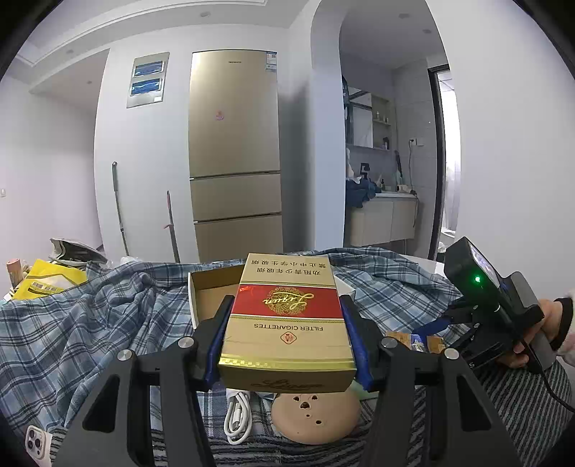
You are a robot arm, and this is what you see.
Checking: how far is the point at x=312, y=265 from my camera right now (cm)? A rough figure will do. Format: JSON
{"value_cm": 13}
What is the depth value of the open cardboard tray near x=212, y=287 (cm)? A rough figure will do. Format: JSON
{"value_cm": 41}
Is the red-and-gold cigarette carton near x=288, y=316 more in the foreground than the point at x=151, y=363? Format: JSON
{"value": false}
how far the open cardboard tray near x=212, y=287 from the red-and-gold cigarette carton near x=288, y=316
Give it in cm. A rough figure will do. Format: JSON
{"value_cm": 35}
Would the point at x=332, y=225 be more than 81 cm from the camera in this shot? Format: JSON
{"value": true}
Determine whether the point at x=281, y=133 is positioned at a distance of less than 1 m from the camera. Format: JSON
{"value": false}
